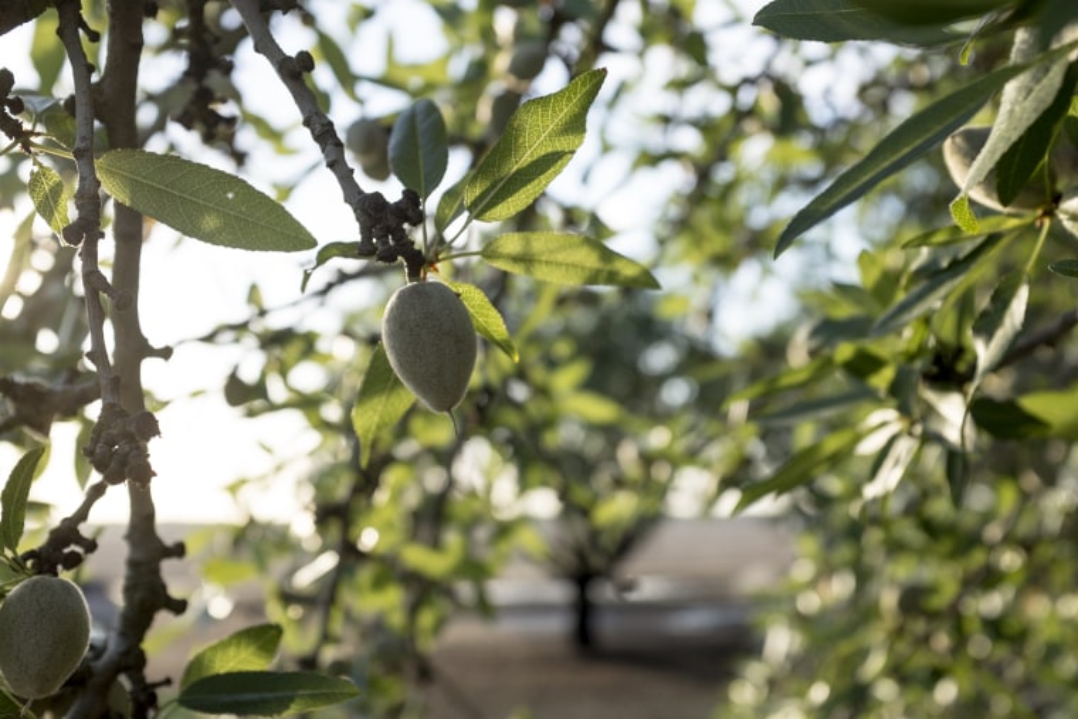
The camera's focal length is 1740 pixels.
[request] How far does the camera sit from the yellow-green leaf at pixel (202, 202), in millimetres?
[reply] Its depth is about 473 mm.
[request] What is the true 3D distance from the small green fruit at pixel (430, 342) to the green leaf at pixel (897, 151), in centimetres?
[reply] About 13.0 cm apart.
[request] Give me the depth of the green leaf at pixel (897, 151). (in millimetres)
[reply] Roughly 432 mm.
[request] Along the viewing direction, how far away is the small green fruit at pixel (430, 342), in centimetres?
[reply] I'd say 45.8 cm.
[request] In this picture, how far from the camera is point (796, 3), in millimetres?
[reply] Maybe 461 mm.
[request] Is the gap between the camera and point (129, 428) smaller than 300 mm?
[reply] No
